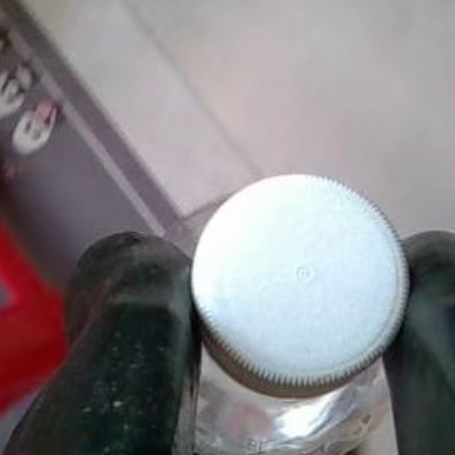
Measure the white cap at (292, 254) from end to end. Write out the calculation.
Real size ≈ 2.8 cm
Opposite edges: (272, 179), (329, 390)
Apparent size = √((329 − 272)² + (390 − 179)²) = 219 px
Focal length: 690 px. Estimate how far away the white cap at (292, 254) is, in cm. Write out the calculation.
Distance = focal length × real size / apparent size = 690 × 2.8 / 219 = 8.8 cm
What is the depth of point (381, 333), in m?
0.083
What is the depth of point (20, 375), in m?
0.579
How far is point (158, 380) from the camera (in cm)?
6.5
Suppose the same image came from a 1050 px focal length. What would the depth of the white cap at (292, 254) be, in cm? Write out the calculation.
Distance = focal length × real size / apparent size = 1050 × 2.8 / 219 = 13.4 cm
